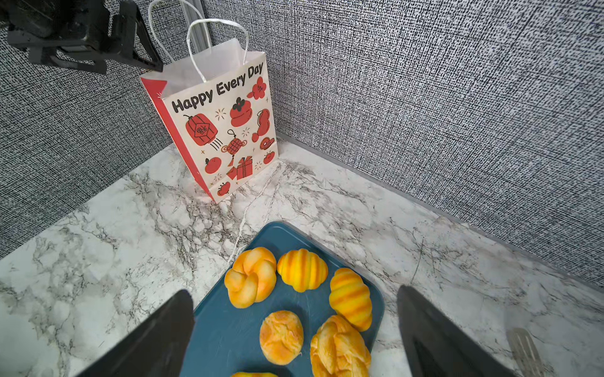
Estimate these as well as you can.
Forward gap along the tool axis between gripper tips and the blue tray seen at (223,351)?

0.13 m

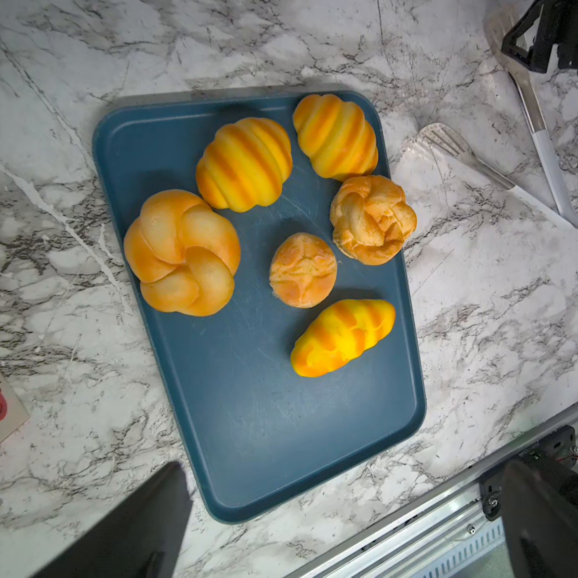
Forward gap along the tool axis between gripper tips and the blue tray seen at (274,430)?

0.18 m

